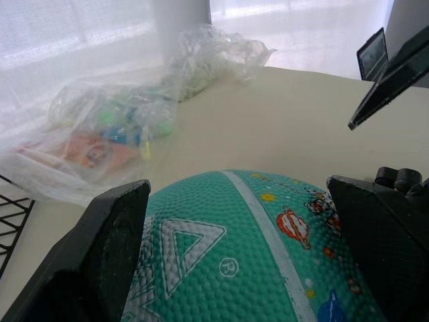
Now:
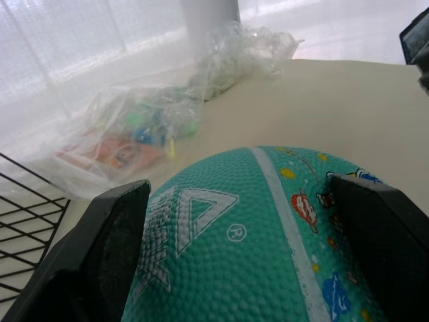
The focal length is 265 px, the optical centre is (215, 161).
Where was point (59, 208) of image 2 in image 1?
[22, 210]
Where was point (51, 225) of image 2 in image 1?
[13, 229]
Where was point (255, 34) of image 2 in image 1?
[229, 39]
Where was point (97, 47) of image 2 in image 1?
[64, 38]
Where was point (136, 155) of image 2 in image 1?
[109, 155]
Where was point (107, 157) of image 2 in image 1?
[77, 156]
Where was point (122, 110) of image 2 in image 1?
[92, 107]
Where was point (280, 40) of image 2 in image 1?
[253, 47]
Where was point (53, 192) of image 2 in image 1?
[15, 192]
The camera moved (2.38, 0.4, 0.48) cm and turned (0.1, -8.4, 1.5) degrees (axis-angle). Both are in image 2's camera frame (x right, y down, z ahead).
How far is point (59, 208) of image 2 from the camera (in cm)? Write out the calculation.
In image 1: (22, 210)
Lens distortion: small
Corrected for the turn = (22, 210) rotated by (-0.1, 8.4, -1.5) degrees = (77, 210)
Shift in x = 77 - 59 = 18 px
Pixels from centre = 77 - 215 = -138 px
Depth = (focal length × move right - pixels from centre × move ahead) / shift = (265 × 2.38 - (-138) × 0.48) / 18 = (630.7 - (-66.24)) / 18 = 696.94 / 18 = 38.7 cm
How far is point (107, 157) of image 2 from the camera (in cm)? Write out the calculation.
In image 1: (77, 156)
Lens distortion: small
Corrected for the turn = (77, 156) rotated by (-0.1, 8.4, -1.5) degrees = (123, 160)
Shift in x = 123 - 107 = 16 px
Pixels from centre = 123 - 215 = -92 px
Depth = (focal length × move right - pixels from centre × move ahead) / shift = (265 × 2.38 - (-92) × 0.48) / 16 = (630.7 - (-44.16)) / 16 = 674.86 / 16 = 42.2 cm
